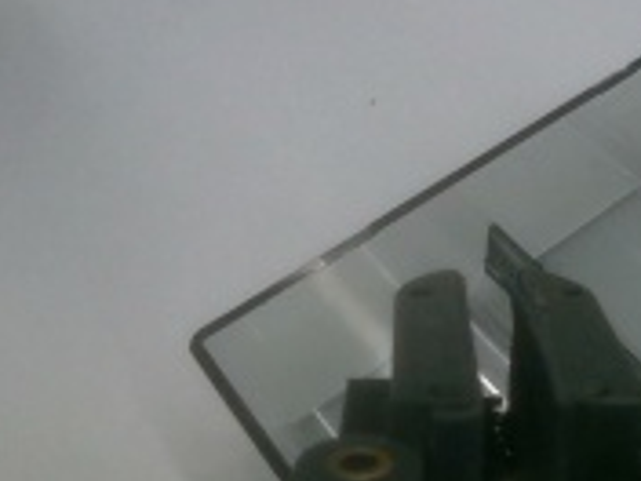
Please give distance of the spot at column 333, row 373 from the spot at column 489, row 169. Measure in cm. Reply in plain English.
Answer: They're about 5.1 cm apart.
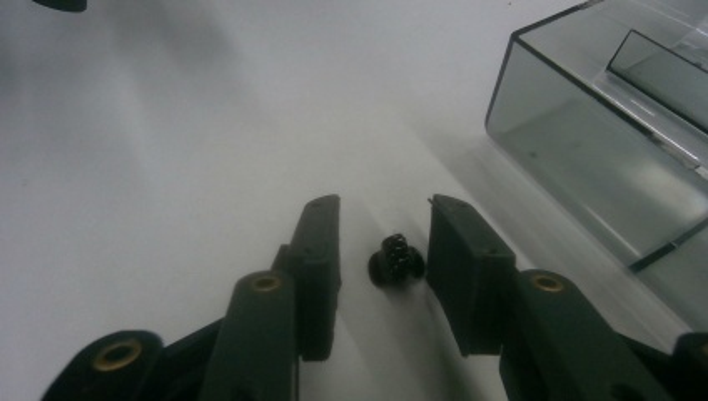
Please give distance of the spot at column 242, row 189 from the spot at column 264, row 87. Measure in cm. Reply in plain English.
Answer: They're about 5.3 cm apart.
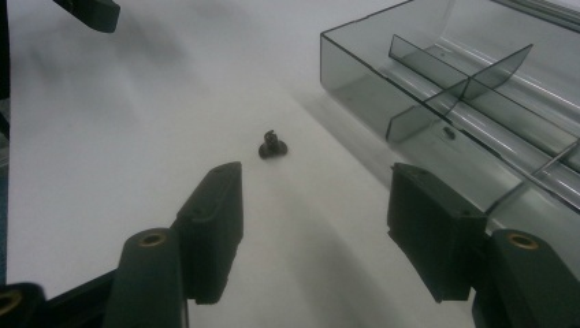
Please give distance of the spot at column 494, row 100 from the spot at column 58, row 66. Measure in cm. Reply in plain English.
Answer: They're about 32.7 cm apart.
